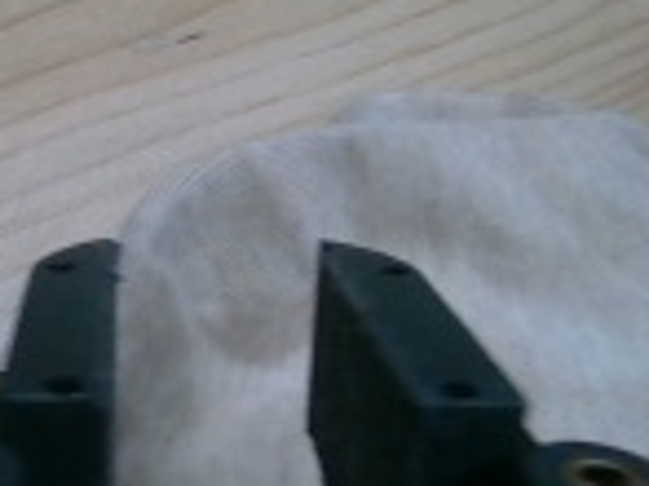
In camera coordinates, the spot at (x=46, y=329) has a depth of 81 millimeters.
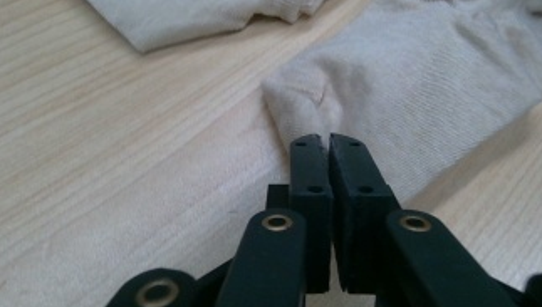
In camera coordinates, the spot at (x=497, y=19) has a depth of 153 millimeters.
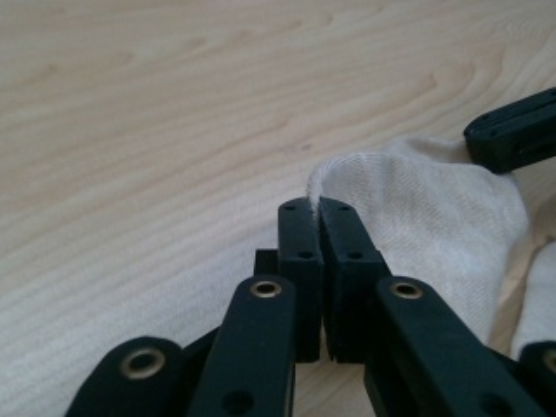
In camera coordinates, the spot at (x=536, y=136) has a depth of 160 millimeters.
